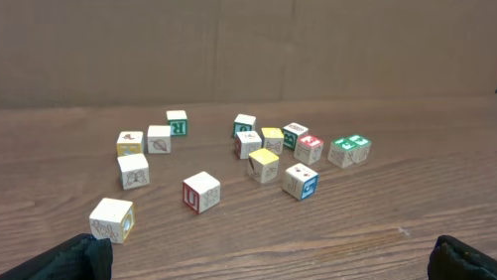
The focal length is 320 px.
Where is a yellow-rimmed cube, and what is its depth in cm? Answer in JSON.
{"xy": [262, 159], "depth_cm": 41.6}
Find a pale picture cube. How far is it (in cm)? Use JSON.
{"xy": [112, 221], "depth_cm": 29.6}
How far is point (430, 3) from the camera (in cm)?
69.9
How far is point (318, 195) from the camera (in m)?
0.41
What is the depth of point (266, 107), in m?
0.65
